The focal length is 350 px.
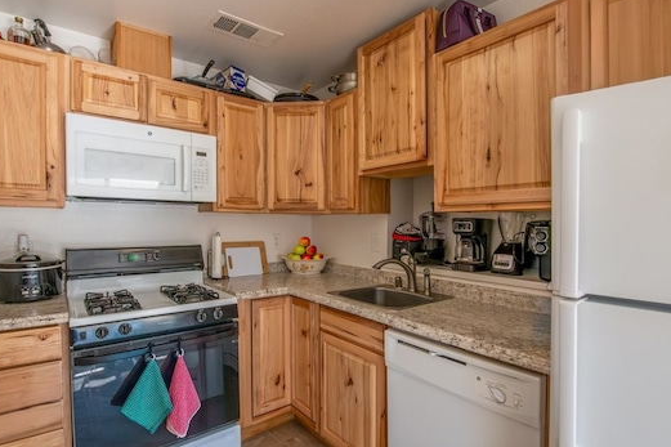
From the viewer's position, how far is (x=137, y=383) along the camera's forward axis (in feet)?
5.24

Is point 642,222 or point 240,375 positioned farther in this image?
point 240,375

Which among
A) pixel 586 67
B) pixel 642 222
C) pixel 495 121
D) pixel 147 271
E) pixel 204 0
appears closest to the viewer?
pixel 642 222

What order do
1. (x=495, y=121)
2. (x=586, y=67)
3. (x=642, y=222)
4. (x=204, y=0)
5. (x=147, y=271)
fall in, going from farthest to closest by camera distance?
(x=147, y=271), (x=204, y=0), (x=495, y=121), (x=586, y=67), (x=642, y=222)

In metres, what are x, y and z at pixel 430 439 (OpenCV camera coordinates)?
(0.38, 0.85, 1.40)

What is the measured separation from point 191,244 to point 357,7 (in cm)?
183

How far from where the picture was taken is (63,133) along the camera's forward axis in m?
1.77

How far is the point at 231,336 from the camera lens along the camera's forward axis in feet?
6.28

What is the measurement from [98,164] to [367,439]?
1949mm

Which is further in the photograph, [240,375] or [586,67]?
[240,375]

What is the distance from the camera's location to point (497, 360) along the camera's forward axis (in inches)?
46.7

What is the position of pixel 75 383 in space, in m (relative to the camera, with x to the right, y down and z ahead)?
(-1.12, 0.68, 1.50)

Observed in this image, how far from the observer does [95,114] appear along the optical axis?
1851 millimetres

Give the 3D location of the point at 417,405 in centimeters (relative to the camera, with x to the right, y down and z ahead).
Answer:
(33, 74, 144)

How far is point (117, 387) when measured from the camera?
158cm

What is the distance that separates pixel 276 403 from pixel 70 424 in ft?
3.43

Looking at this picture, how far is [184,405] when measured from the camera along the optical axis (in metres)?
1.66

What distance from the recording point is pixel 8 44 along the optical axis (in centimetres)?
164

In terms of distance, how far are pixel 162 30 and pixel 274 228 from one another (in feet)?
5.08

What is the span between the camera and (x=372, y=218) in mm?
2457

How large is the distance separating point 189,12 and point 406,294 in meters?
1.98

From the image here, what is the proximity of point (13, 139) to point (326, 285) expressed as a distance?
1803 mm

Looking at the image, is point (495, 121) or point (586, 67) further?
point (495, 121)
